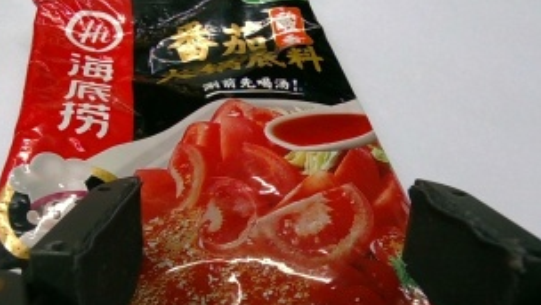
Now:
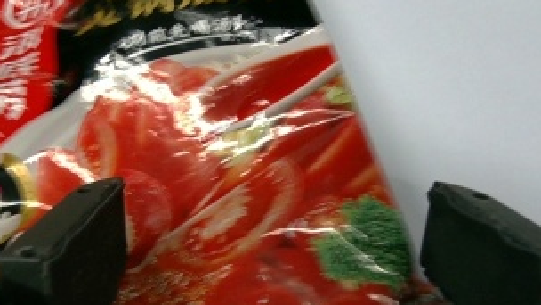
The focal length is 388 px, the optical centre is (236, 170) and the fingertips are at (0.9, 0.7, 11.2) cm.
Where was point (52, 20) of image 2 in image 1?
[118, 51]
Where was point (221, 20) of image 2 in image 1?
[280, 80]
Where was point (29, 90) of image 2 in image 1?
[109, 111]
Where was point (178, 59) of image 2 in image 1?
[248, 101]
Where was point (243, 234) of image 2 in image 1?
[335, 241]
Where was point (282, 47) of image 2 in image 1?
[331, 107]
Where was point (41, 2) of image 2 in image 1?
[101, 30]
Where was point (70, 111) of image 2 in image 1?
[158, 144]
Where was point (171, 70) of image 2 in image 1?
[243, 107]
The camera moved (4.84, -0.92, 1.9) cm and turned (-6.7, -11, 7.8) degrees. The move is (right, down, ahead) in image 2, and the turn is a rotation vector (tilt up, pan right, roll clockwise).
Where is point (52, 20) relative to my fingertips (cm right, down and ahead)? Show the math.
Match in image 1: (118, 51)
Lens distortion: small
Corrected for the turn = (118, 51) rotated by (6.7, 11, -7.8) degrees = (175, 18)
Disparity in x = 175 - 52 = 123 px
Pixels from centre = 175 - 236 = -61 px
Depth = (focal length · move right - pixels from centre · move ahead) / disparity = (388 · 4.84 - (-61) · 1.9) / 123 = (1877.92 - (-115.9)) / 123 = 1993.82 / 123 = 16.2 cm
Right of the camera = (x - centre x) · depth / focal length = (52 - 236) · 16.2 / 388 = -7.7 cm
Down from the camera = (y - centre y) · depth / focal length = (20 - 170) · 16.2 / 388 = -6.3 cm
Offset = (right, down, depth) - fingertips = (-7.7, -6.3, 16.2) - (0.9, 0.7, 11.2) = (-8.6, -7.0, 5.0) cm
Is that point where the fingertips would close? no
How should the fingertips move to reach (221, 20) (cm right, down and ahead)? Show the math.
Match in image 1: (280, 80)
Lens distortion: small
Corrected for the turn = (280, 80) rotated by (6.7, 11, -7.8) degrees = (344, 15)
Disparity in x = 344 - 221 = 123 px
Pixels from centre = 344 - 236 = 108 px
Depth = (focal length · move right - pixels from centre · move ahead) / disparity = (388 · 4.84 - 108 · 1.9) / 123 = (1877.92 - 205.2) / 123 = 1672.72 / 123 = 13.6 cm
Right of the camera = (x - centre x) · depth / focal length = (221 - 236) · 13.6 / 388 = -0.5 cm
Down from the camera = (y - centre y) · depth / focal length = (20 - 170) · 13.6 / 388 = -5.3 cm
Offset = (right, down, depth) - fingertips = (-0.5, -5.3, 13.6) - (0.9, 0.7, 11.2) = (-1.4, -6.0, 2.4) cm
Is that point where the fingertips would close? no
